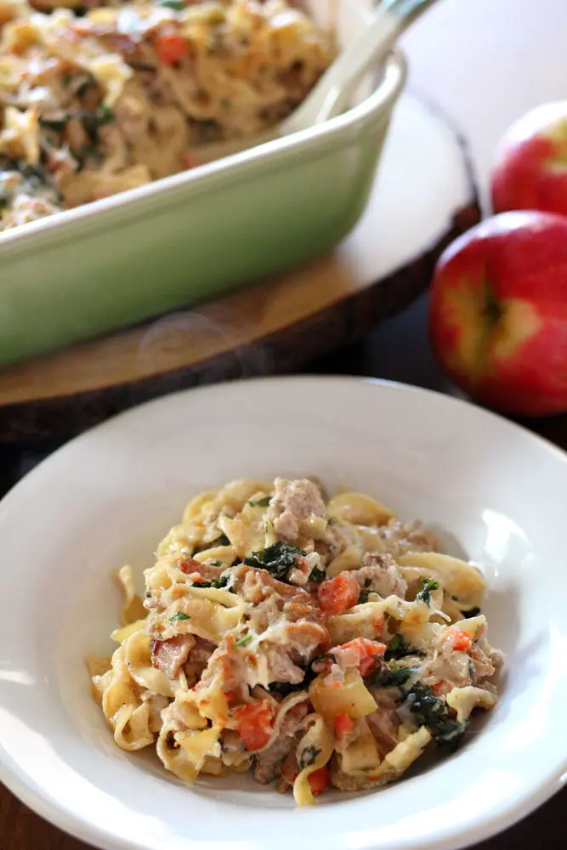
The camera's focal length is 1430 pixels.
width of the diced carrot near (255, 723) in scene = 0.013 meters
